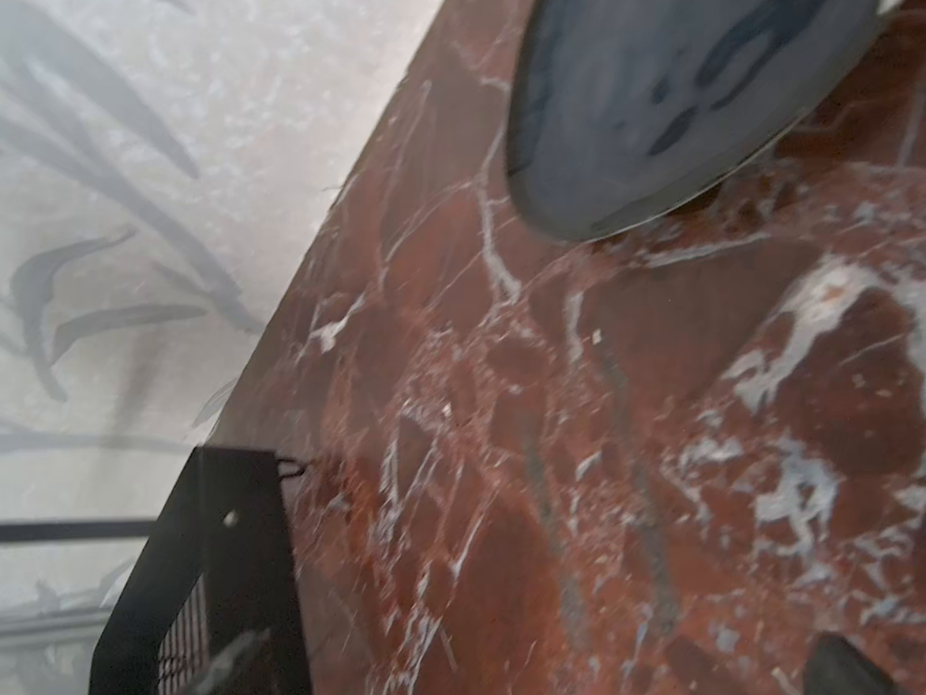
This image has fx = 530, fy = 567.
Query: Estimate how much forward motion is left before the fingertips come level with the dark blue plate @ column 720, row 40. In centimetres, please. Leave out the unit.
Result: 16.0
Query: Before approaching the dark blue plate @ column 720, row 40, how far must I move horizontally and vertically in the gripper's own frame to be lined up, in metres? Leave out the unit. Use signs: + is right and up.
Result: [+0.066, +0.096]
